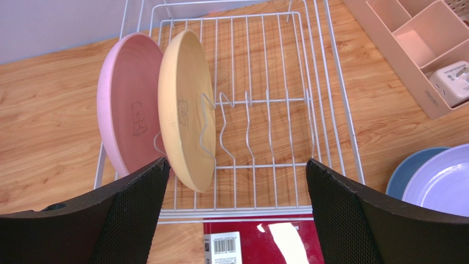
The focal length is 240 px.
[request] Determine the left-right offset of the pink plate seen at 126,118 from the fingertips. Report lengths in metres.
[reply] 0.131 metres to the left, more or less.
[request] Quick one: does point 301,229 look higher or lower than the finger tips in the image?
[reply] In the image, point 301,229 appears lower than the finger tips.
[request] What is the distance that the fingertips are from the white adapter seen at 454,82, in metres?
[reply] roughly 0.403 metres
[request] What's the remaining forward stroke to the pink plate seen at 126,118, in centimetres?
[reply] About 11.1 centimetres, forward only.
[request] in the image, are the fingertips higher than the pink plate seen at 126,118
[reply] No.
